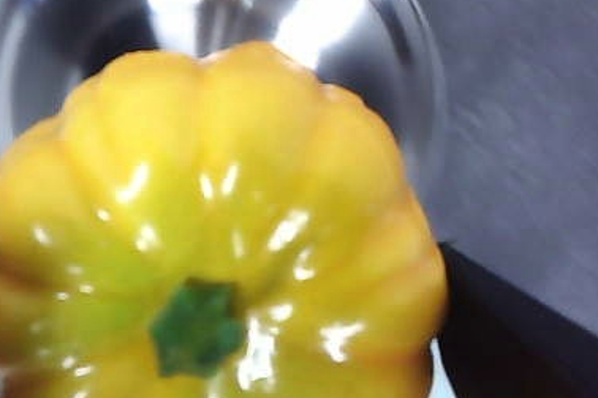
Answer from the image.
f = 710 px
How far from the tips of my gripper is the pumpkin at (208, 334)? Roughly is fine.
3 centimetres
